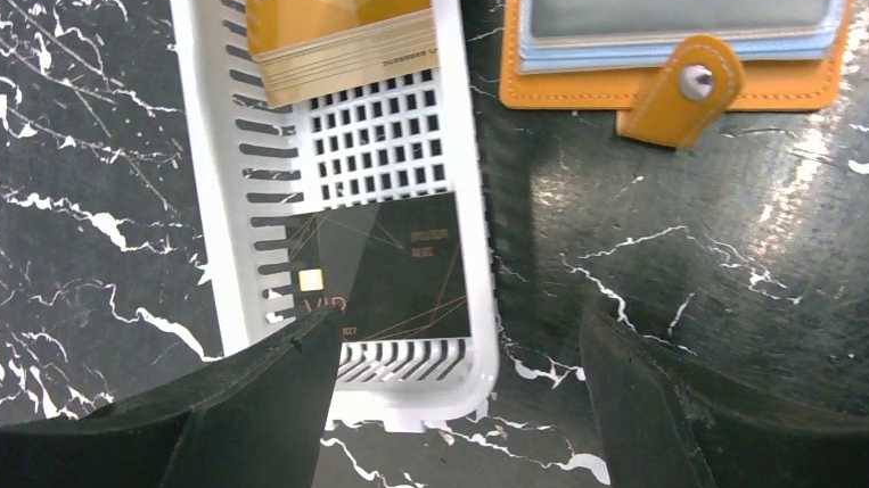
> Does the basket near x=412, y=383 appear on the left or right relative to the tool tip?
left
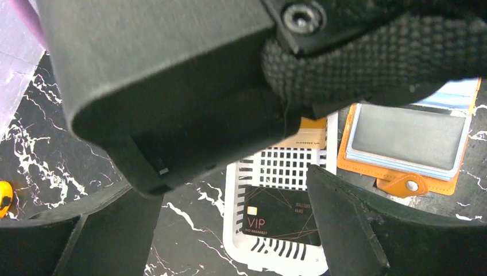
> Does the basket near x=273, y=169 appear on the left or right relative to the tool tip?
right
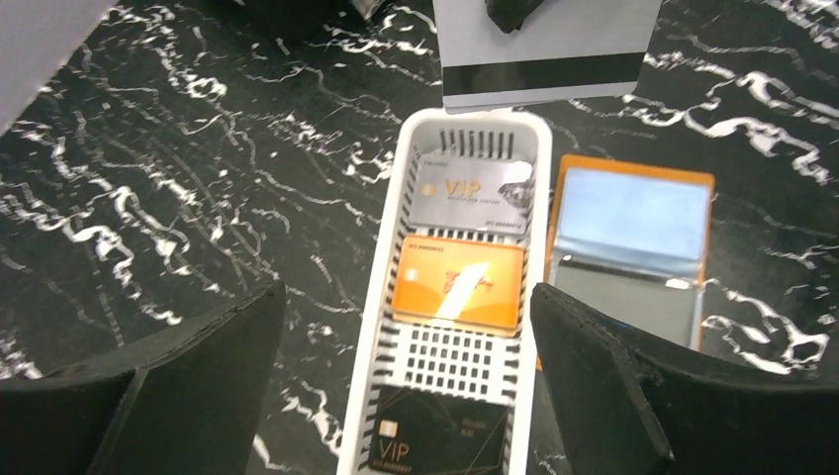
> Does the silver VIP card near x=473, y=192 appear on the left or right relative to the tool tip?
right
